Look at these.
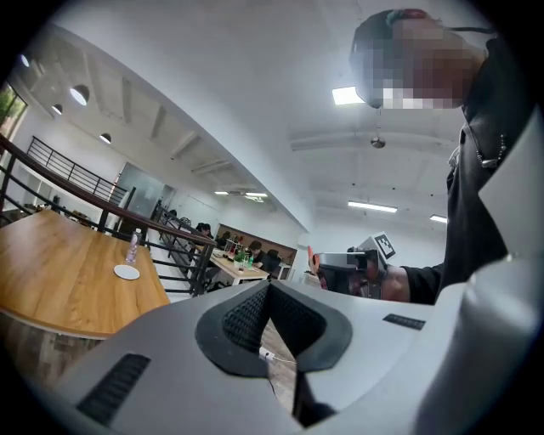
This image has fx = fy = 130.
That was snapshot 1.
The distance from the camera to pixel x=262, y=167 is 1.9 m.
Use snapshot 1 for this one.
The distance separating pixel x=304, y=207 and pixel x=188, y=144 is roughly 4.3 m.
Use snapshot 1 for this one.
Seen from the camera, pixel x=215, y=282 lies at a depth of 2.0 m.
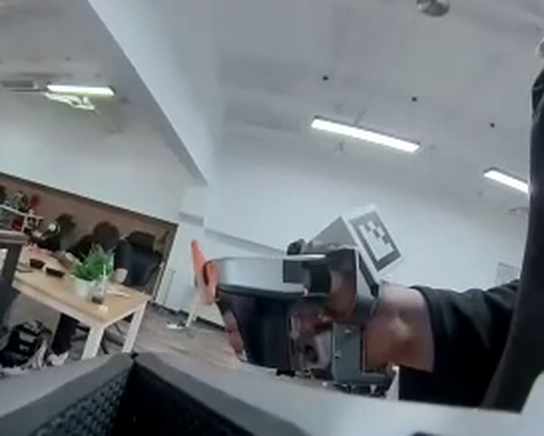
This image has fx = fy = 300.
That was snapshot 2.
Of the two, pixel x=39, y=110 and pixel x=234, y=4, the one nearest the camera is pixel x=234, y=4.
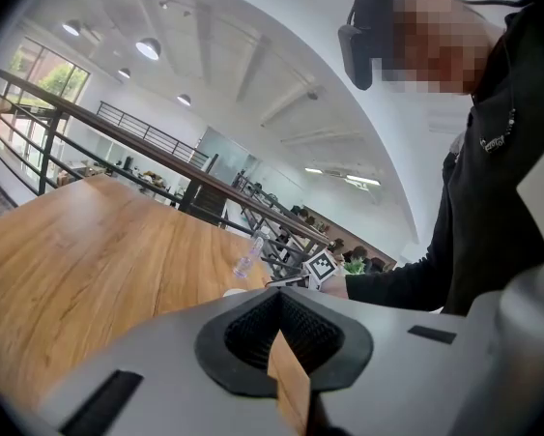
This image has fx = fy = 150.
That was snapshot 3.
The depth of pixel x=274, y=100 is 3.6 m.
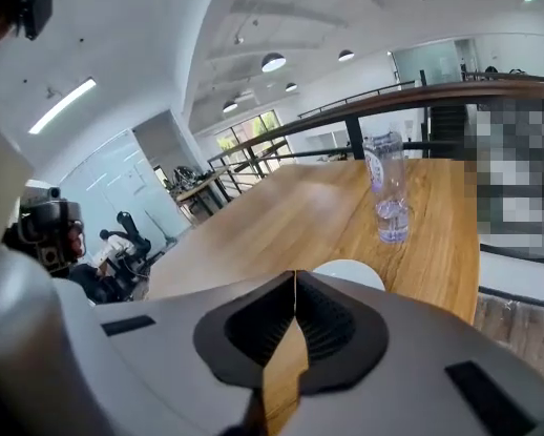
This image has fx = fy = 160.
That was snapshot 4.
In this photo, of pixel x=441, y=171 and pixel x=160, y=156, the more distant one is pixel x=160, y=156.
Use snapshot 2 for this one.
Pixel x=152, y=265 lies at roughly 2.2 m from the camera.
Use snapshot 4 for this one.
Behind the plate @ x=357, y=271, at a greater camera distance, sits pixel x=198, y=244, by 0.4 m.
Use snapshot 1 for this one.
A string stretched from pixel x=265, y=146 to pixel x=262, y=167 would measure 0.4 m.
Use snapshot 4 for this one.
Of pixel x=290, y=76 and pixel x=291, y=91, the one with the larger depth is pixel x=291, y=91.
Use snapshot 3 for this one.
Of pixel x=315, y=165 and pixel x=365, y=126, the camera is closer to pixel x=365, y=126.
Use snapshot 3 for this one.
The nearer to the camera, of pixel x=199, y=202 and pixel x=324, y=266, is pixel x=324, y=266.
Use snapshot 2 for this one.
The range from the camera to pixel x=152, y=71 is 1.6 m.
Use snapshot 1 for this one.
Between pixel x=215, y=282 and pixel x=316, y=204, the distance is 3.5 m.
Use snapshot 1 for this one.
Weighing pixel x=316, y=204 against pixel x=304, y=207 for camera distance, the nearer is pixel x=304, y=207.
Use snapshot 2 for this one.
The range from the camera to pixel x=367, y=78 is 3.1 m.
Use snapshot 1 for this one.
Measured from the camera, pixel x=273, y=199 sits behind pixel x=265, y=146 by 0.5 m.
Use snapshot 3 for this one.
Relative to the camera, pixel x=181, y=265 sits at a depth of 0.4 m.
